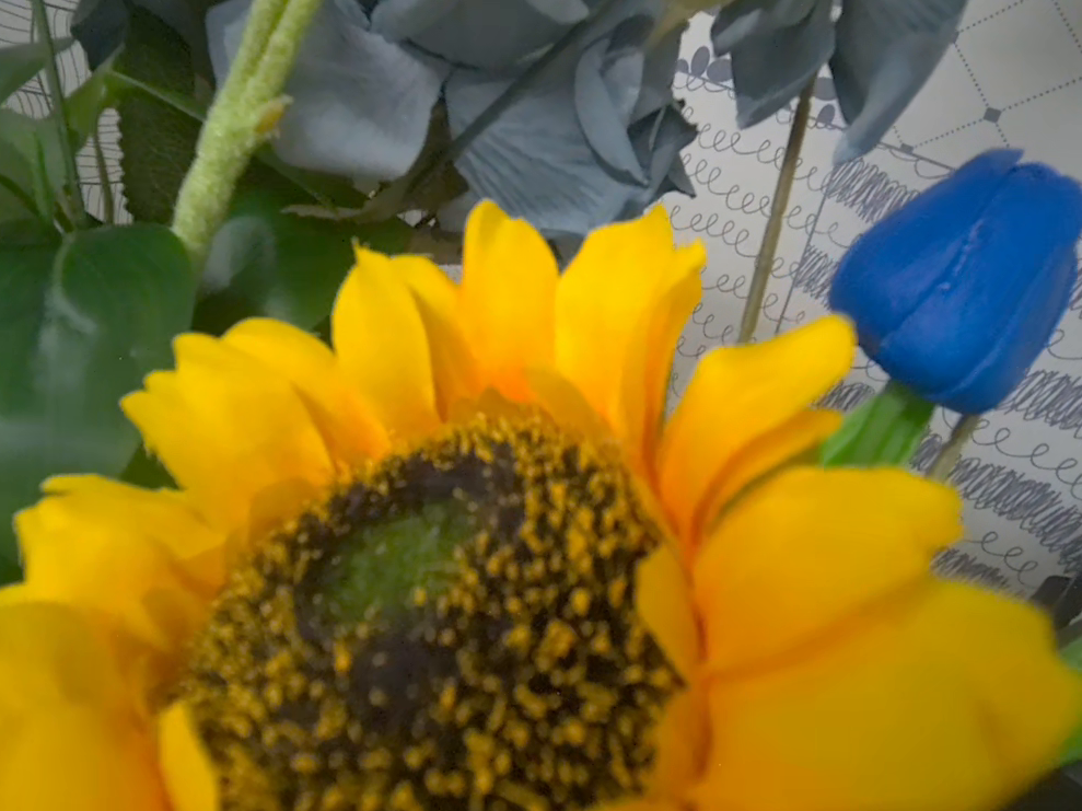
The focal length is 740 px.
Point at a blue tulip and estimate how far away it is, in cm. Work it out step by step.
Position in the image: (953, 282)
Endpoints: (891, 377), (1041, 165)
Apparent span = sqrt((1041 - 891)^2 + (377 - 165)^2) = 260 px
Physical span ≈ 4.1 cm
Distance = focal length * physical span / apparent span = 740 * 4.1 / 260 = 11.7 cm
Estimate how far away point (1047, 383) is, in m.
0.374
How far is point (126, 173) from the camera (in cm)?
14.1
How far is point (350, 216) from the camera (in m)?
0.145
